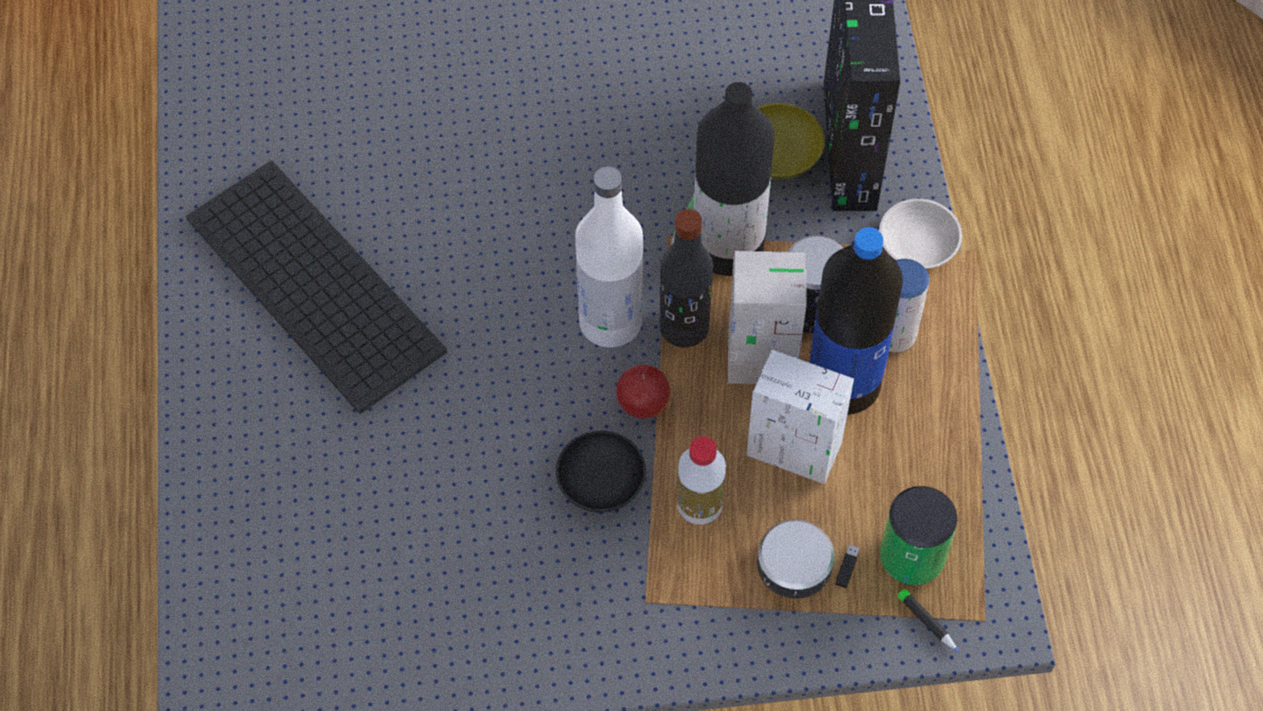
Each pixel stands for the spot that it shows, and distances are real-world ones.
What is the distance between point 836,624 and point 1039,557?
1069 mm

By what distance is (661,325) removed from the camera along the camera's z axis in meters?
2.49

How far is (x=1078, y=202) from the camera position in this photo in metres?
3.64

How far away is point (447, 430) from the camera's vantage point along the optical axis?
8.020 ft

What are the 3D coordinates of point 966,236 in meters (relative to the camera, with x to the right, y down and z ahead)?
(0.578, -0.205, 3.605)

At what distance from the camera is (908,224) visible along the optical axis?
2.58 m

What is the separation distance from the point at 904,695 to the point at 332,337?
3.865ft

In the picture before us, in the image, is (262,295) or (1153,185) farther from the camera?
(1153,185)

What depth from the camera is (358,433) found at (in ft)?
8.02

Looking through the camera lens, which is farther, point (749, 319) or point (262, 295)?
point (262, 295)

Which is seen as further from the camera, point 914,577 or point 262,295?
point 262,295

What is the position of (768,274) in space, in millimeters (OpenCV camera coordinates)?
(152, -90, 2330)

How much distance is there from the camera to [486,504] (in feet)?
7.86

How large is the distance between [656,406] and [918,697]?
39.17 inches

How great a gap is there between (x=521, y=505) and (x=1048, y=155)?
164.0cm

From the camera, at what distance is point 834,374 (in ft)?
7.55

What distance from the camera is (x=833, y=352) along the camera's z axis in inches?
92.11
